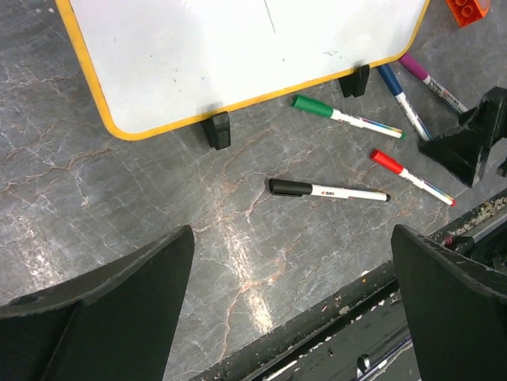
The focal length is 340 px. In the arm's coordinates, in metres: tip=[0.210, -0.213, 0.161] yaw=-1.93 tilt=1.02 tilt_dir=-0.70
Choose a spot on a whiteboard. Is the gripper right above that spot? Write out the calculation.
Whiteboard: at (185, 59)
Spot straight below the gripper: (206, 223)
Gap right in the picture ~ -0.029 m
Gap up in the picture ~ 0.106 m
Picture right, in the arm's axes = (cos(yaw), sin(yaw)) = (cos(-1.93), sin(-1.93)) = (-0.352, -0.936)
Picture up, in the arm's axes = (-sin(yaw), cos(yaw)) = (0.936, -0.352)
Move = gap right * picture right + gap up * picture up = -0.029 * (-0.352, -0.936) + 0.106 * (0.936, -0.352) = (0.109, -0.010) m
New position = tip + move = (0.210, -0.213) + (0.109, -0.010) = (0.319, -0.223) m
Length of the move = sqrt(0.109**2 + (-0.010)**2) = 0.109 m
Lined up (within 0.02 m)? 0.109 >= 0.02, so no
